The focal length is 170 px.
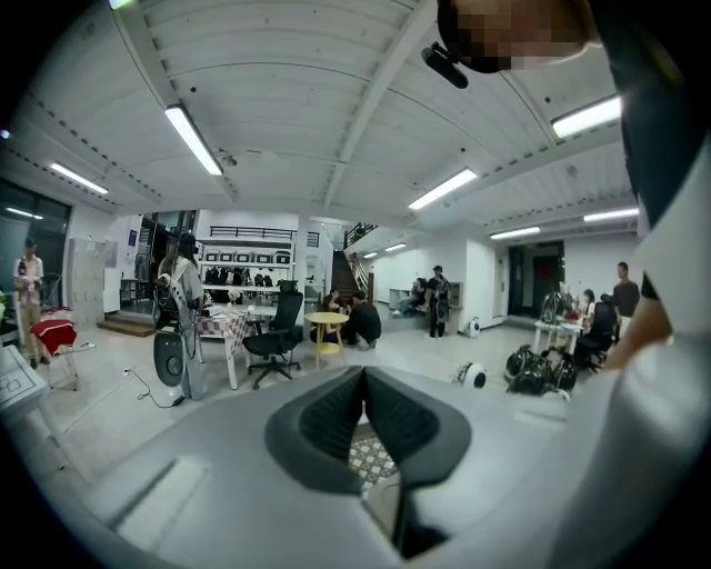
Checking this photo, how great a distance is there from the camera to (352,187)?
106.97 inches

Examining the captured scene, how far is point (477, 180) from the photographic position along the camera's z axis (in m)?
2.080

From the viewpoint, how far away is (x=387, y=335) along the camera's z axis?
12.085ft

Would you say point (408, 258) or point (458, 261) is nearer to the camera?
point (458, 261)

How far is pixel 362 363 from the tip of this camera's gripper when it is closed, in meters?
2.435

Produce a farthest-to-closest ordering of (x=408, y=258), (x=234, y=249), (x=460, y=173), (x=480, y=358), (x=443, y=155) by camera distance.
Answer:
(x=408, y=258) → (x=234, y=249) → (x=480, y=358) → (x=443, y=155) → (x=460, y=173)

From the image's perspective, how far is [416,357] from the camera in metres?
2.527

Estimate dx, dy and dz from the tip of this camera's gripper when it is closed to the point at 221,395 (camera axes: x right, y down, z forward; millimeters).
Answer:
(-1391, 1062, 1099)

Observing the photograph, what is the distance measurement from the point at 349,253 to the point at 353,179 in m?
3.530

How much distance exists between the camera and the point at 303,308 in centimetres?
331.7

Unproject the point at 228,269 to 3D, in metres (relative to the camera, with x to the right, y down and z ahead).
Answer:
(-3.398, -0.375, 3.678)

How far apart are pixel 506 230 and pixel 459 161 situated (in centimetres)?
285.1

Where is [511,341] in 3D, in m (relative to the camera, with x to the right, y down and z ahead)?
(3.434, 1.311, 2.912)

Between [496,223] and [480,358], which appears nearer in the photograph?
[480,358]

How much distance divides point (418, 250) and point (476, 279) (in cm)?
189.3

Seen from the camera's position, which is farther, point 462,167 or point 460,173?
point 462,167

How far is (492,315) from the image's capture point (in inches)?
163.46

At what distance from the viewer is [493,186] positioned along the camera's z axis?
1894 mm

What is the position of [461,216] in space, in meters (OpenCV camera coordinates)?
(2.406, -1.608, 3.453)

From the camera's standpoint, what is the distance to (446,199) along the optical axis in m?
2.622

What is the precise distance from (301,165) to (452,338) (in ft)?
14.560

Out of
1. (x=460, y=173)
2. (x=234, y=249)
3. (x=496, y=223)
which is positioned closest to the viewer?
(x=460, y=173)

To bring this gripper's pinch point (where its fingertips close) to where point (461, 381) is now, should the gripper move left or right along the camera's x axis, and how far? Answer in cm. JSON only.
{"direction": "right", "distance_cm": 101.2}

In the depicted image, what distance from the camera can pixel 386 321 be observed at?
399.9cm

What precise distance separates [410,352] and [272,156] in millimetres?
3463

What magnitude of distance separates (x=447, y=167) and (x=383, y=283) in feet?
14.986

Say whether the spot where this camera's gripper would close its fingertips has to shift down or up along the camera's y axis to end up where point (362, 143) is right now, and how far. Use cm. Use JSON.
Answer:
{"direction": "up", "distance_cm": 176.8}
